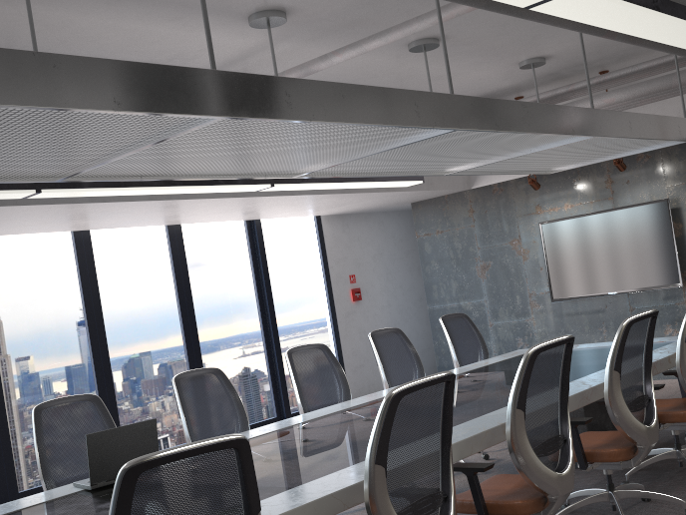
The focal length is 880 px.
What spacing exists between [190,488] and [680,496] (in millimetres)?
3552

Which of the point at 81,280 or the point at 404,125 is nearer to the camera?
the point at 404,125

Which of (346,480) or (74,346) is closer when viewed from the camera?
(346,480)

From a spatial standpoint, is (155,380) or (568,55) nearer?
(568,55)

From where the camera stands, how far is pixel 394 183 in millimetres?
8370

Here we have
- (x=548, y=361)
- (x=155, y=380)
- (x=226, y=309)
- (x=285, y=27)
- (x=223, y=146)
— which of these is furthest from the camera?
(x=226, y=309)

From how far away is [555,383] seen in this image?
417cm

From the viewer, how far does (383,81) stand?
26.5 ft

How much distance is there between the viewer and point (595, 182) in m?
9.91

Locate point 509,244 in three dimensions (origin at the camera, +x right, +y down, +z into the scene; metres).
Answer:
(2.04, -0.17, 10.78)

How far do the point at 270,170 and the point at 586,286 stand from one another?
18.5 feet

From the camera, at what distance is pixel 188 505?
105 inches

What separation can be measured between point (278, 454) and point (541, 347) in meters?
1.53

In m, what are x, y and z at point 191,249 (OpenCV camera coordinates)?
(-1.73, -0.10, 10.33)

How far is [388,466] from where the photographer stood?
3291 millimetres

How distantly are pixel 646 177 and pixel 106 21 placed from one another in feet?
20.5

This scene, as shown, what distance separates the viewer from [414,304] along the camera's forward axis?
42.3ft

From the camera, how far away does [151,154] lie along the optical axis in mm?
4314

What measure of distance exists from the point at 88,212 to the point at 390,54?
2.93 m

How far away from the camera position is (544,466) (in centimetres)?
390

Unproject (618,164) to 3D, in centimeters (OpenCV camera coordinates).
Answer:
(285, -97, 901)

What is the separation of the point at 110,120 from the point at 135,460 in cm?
152

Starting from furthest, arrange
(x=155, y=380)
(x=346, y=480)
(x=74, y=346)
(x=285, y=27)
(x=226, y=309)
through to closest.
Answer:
(x=226, y=309) > (x=155, y=380) > (x=74, y=346) > (x=285, y=27) > (x=346, y=480)
